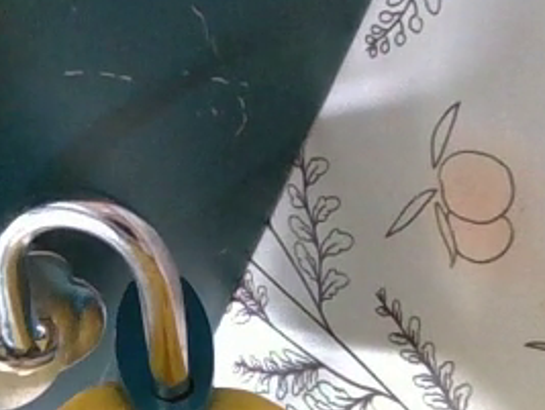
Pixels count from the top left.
**Question:** So how far is the spot at pixel x=272, y=304 from the spot at pixel x=362, y=31 (m)?
**Answer:** 0.043 m

**Question:** how far between the spot at pixel x=229, y=129 and the spot at pixel x=441, y=137
(in m)
**Answer:** 0.026 m

**Question:** Give me the range from the camera to the spot at pixel x=272, y=304. (in m)
**Answer:** 0.123 m

**Question:** does the spot at pixel x=21, y=247 sit closer to the lens than the spot at pixel x=441, y=137 does
Write 1 for yes and 0 for no.
**Answer:** 1

**Question:** Report the depth value at the spot at pixel x=207, y=394. (in m)
**Answer:** 0.088 m

**Question:** How far off is the spot at pixel x=229, y=129 from whoever took this picture (m)?
**Answer:** 0.098 m

**Question:** What's the distance to the spot at pixel x=362, y=31 from the camera position (m)?
**Answer:** 0.106 m

